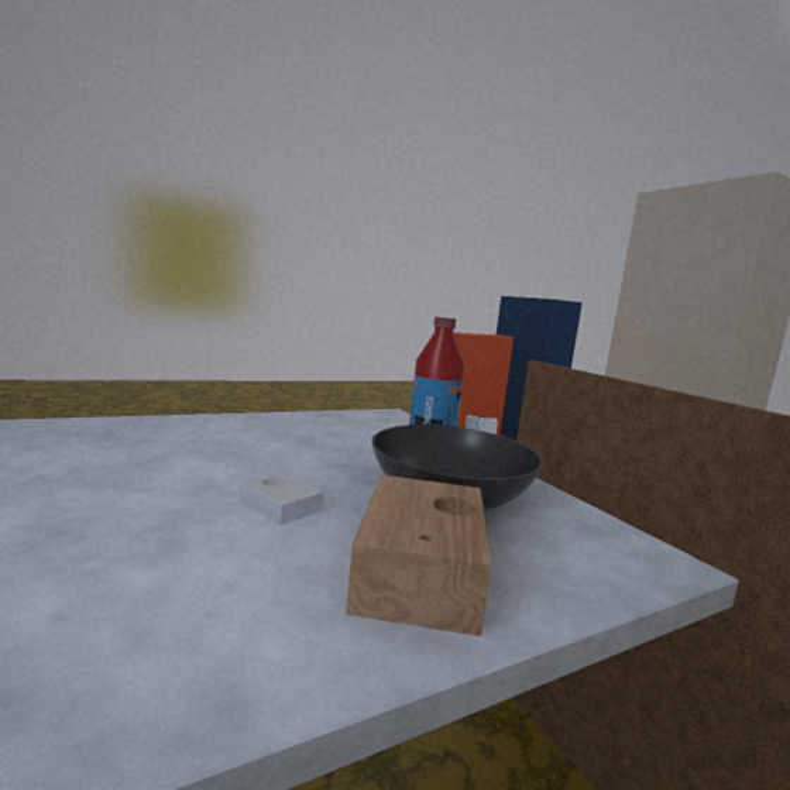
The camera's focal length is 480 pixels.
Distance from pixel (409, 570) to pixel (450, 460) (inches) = 12
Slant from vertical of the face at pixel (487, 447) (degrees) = 27
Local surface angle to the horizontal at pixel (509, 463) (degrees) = 57
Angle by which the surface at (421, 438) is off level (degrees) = 65
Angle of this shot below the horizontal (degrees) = 11
